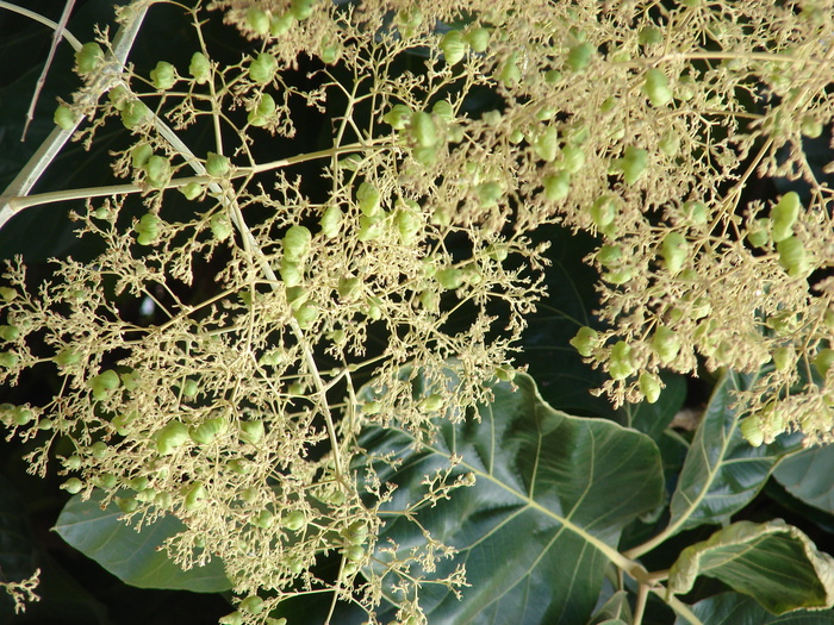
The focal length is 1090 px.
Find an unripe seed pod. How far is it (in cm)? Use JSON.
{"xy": [785, 216], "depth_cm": 47.1}
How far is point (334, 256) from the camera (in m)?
0.57
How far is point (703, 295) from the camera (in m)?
0.52
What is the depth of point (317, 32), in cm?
54.7
